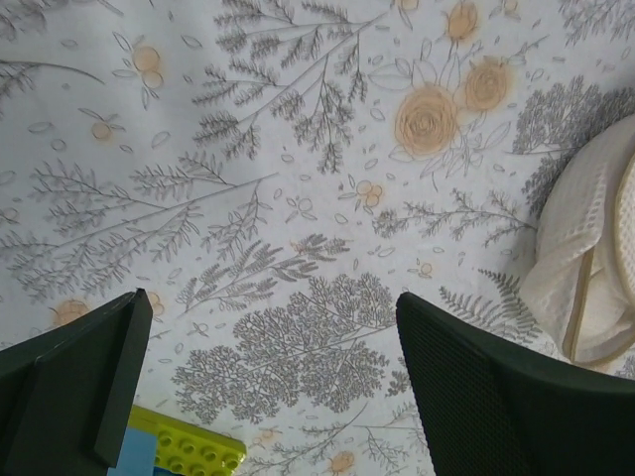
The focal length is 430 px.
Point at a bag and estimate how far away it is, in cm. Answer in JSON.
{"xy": [609, 283], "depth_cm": 26.6}
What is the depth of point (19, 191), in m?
0.218
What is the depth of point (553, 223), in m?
0.268
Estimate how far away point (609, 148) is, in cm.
25.3
